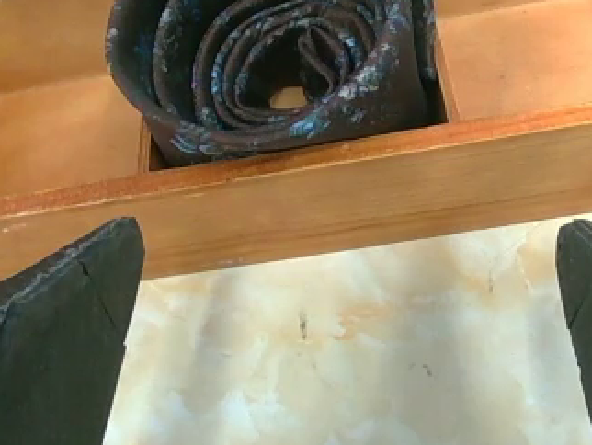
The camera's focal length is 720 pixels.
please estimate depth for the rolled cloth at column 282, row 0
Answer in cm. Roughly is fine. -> The rolled cloth at column 282, row 0 sits about 22 cm away.
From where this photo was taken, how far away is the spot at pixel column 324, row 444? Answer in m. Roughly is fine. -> Maybe 0.20 m.
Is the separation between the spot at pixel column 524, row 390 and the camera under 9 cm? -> No.
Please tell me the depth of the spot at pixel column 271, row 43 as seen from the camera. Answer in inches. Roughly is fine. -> About 9 in from the camera.
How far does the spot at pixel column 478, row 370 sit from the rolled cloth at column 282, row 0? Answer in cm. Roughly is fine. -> I get 13 cm.
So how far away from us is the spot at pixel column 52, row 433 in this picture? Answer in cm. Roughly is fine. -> 12 cm.
